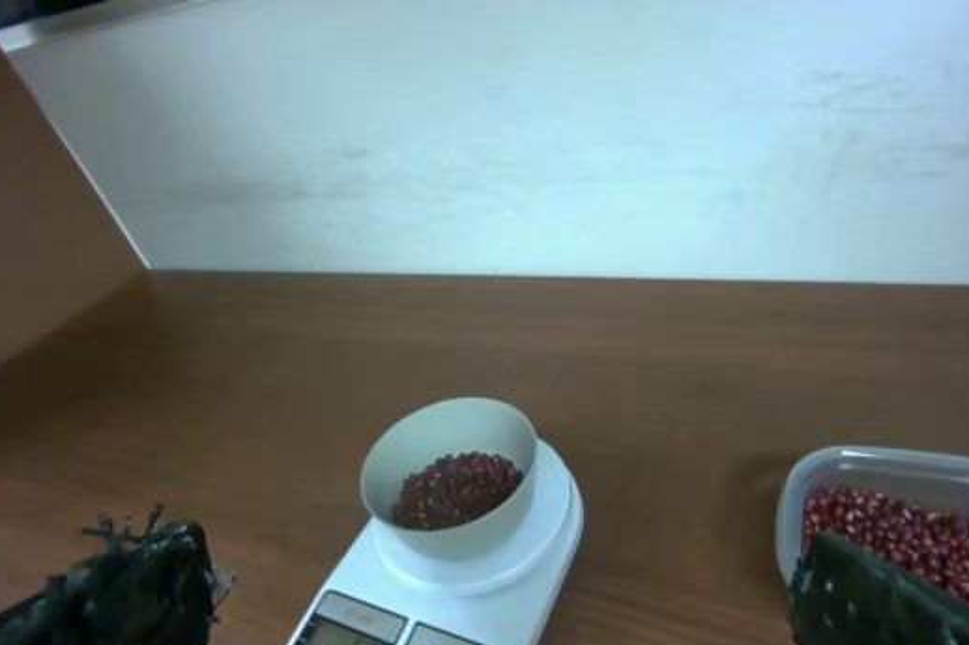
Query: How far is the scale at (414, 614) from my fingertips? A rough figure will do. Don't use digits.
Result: Thirty-three centimetres.
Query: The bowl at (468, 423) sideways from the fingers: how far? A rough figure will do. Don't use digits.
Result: Left: three centimetres.
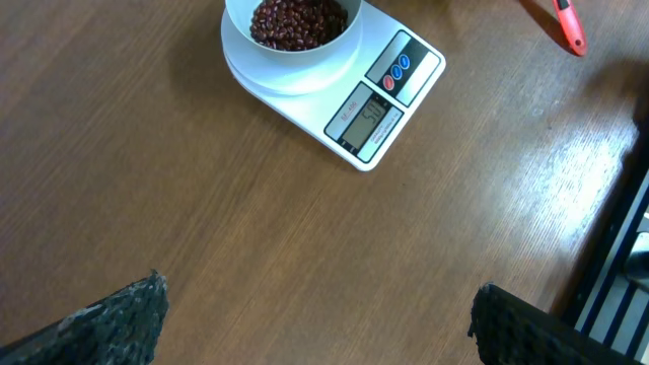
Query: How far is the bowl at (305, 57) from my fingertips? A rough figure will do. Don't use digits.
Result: Twenty-four centimetres.
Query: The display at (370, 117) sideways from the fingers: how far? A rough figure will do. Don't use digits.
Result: Right: five centimetres.
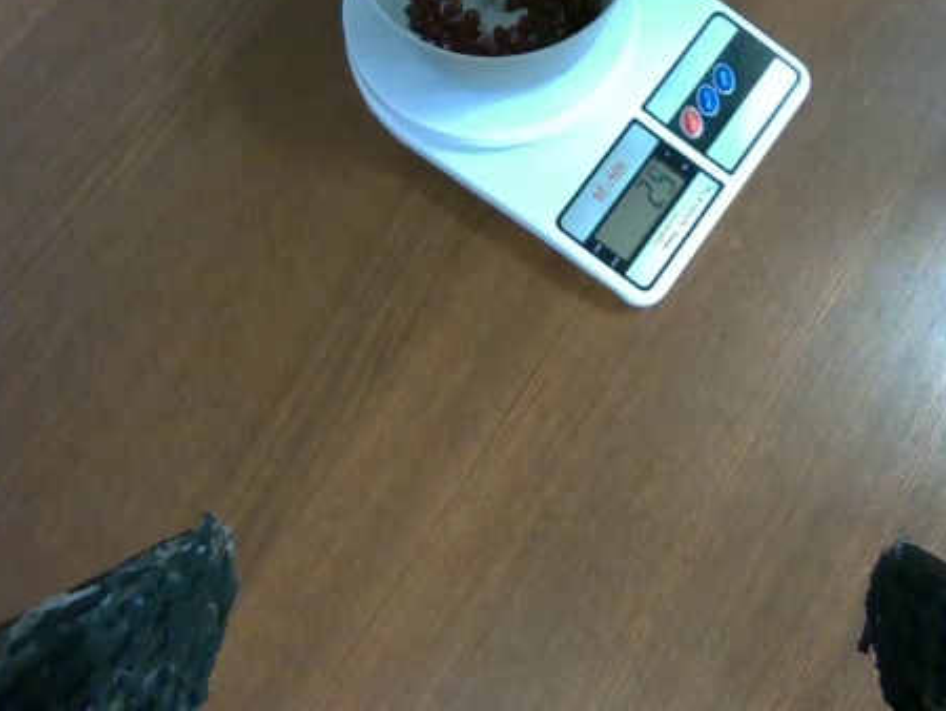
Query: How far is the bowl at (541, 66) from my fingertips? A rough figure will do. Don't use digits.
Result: Twenty-five centimetres.
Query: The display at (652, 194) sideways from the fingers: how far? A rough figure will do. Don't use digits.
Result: Right: four centimetres.
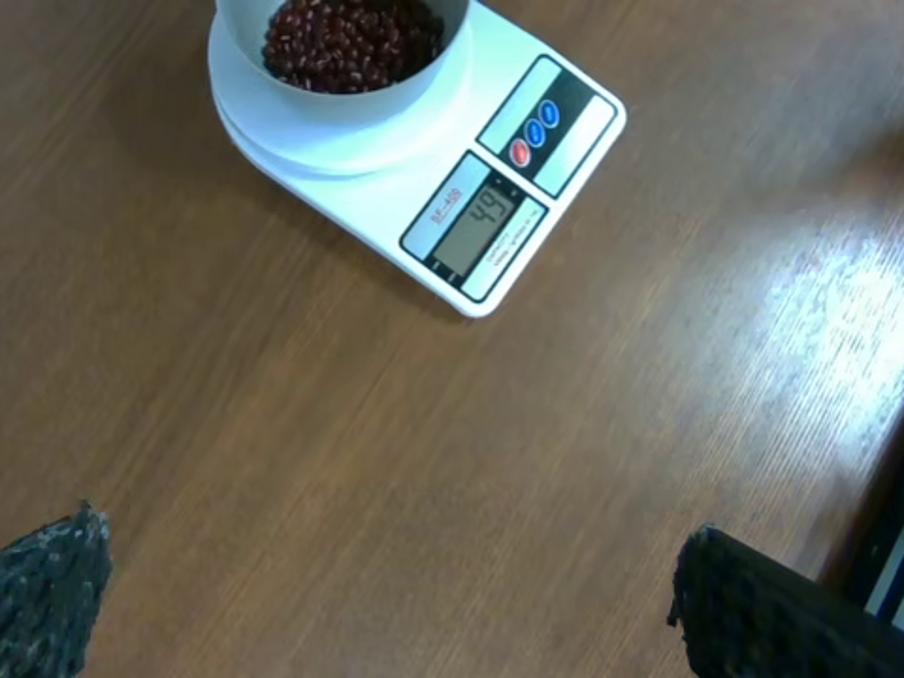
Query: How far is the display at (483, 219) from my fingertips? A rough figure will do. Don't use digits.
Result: Twenty-six centimetres.
